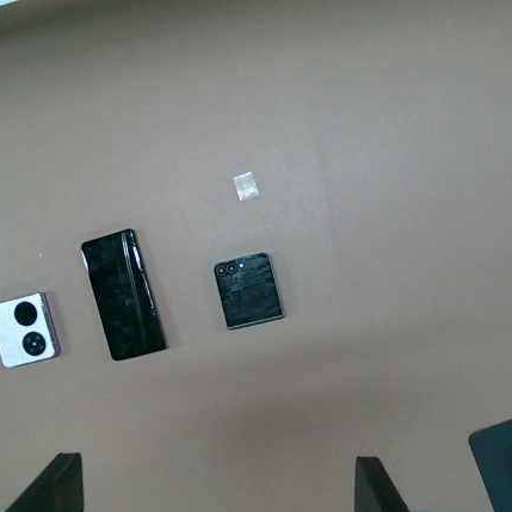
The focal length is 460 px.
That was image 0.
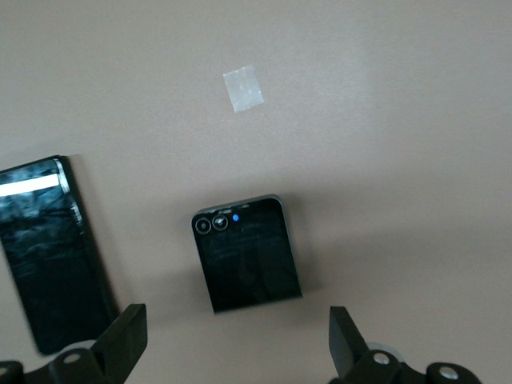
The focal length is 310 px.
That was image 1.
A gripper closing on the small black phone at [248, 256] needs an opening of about 69 mm.
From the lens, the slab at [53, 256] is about 247 mm away.
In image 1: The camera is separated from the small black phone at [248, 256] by 235 mm.
